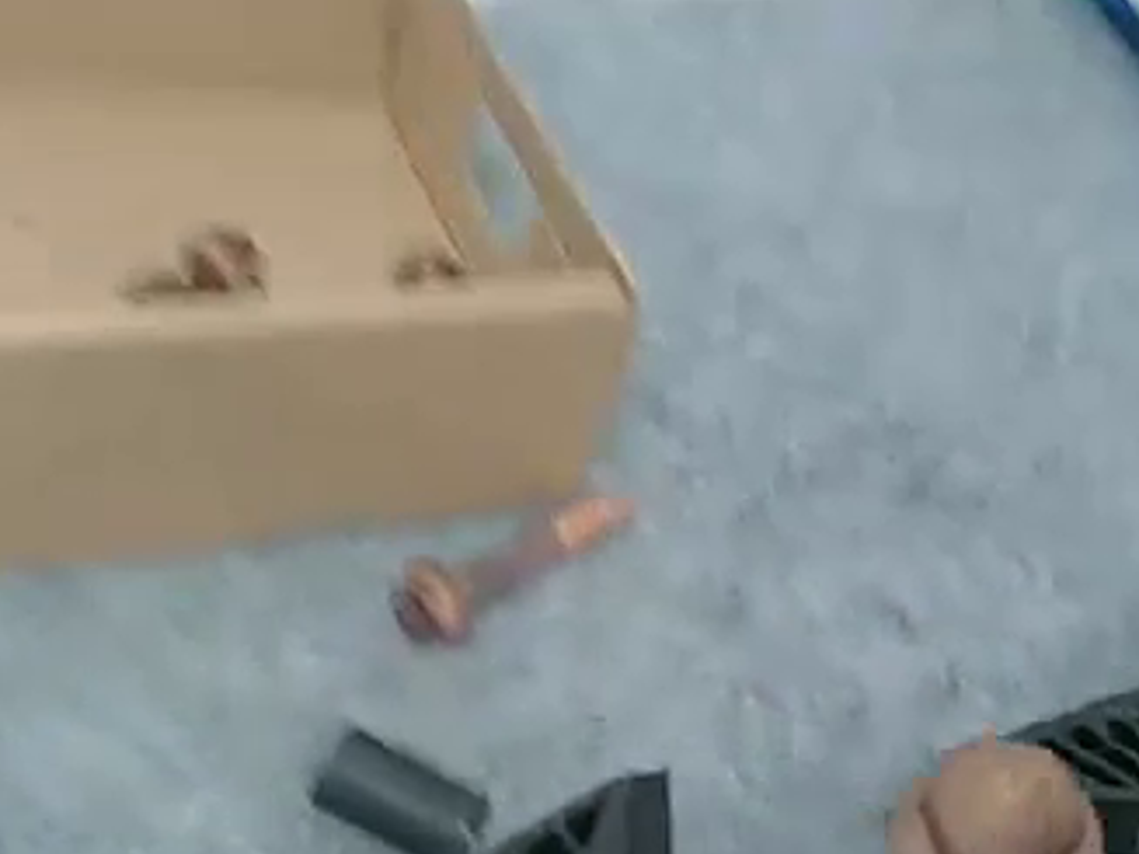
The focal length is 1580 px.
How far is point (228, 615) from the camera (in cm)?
30.0
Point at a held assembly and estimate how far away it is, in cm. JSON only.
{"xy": [987, 827], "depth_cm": 14.0}
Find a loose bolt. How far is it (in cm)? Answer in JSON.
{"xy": [506, 569], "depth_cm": 33.4}
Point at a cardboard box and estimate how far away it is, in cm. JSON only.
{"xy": [148, 430], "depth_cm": 30.4}
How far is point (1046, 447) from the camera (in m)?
0.437
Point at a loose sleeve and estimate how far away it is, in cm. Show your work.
Location: (398, 789)
Edges: (380, 838), (422, 762)
Size in pixels = sqrt((422 - 380)^2 + (838 - 762)^2) = 87 px
Actual size ≈ 1.5 cm
Depth = focal length * actual size / size in pixels = 1580 * 1.5 / 87 = 27.2 cm
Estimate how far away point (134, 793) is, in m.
0.274
